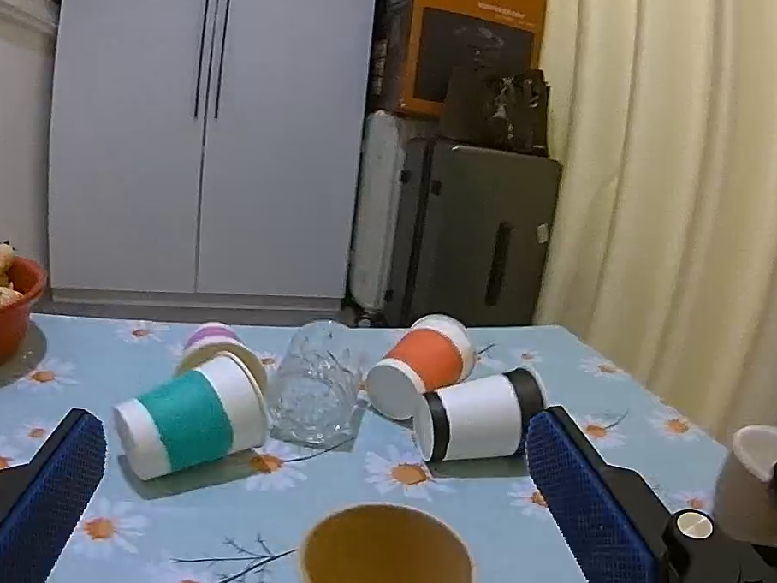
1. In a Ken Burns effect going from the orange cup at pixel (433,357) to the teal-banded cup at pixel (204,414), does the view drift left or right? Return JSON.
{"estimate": "left"}
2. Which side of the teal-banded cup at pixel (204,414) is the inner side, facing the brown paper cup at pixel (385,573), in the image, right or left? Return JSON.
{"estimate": "right"}
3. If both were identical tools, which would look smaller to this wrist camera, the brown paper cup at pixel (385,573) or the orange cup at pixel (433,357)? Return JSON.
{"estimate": "the orange cup"}
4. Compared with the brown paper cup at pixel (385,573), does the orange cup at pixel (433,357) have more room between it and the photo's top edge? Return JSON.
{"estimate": "no"}
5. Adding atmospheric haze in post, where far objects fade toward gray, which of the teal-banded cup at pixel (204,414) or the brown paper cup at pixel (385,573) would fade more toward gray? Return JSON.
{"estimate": "the teal-banded cup"}
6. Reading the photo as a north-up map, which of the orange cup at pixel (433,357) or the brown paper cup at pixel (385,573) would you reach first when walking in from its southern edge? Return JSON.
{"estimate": "the brown paper cup"}
